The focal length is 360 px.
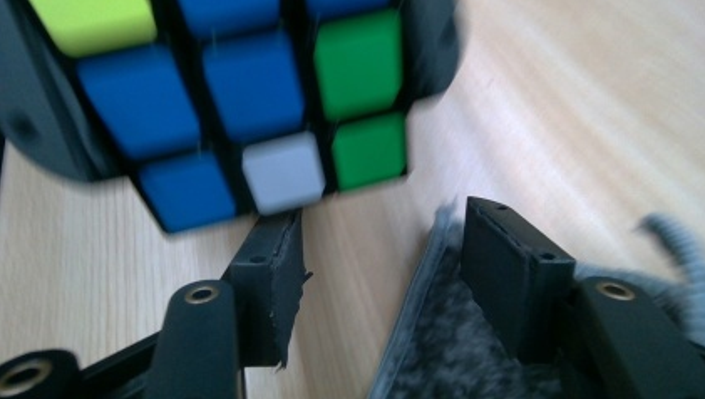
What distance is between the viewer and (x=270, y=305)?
0.220 feet

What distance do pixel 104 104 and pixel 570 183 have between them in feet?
0.488

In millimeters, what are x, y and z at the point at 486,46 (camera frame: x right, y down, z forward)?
(64, -73, 173)

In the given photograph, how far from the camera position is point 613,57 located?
17.3 centimetres

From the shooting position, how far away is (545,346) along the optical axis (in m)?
0.070

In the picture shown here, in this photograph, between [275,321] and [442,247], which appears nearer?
[275,321]

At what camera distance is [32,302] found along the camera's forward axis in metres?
0.113

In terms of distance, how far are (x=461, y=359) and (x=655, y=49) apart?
0.182 meters

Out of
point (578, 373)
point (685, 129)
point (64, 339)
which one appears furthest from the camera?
point (685, 129)

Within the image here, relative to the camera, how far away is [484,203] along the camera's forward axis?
0.093m

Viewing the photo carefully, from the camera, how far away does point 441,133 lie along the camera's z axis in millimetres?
148

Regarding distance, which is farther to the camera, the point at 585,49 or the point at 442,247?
the point at 585,49

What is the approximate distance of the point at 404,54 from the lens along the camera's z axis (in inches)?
2.99

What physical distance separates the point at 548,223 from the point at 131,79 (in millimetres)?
132

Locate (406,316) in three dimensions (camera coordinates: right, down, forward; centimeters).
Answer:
(1.6, 3.5, 10.7)

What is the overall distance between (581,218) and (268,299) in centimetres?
12.0

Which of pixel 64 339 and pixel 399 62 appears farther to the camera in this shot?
pixel 64 339

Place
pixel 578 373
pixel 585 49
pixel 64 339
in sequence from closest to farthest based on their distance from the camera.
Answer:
1. pixel 578 373
2. pixel 64 339
3. pixel 585 49

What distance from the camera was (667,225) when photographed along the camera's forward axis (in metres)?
0.133

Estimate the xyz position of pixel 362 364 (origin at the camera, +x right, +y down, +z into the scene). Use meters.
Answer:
(0.003, 0.049, 0.108)

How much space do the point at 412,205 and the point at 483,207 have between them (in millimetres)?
44

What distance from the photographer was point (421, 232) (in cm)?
12.8

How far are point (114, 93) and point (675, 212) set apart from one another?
0.588ft
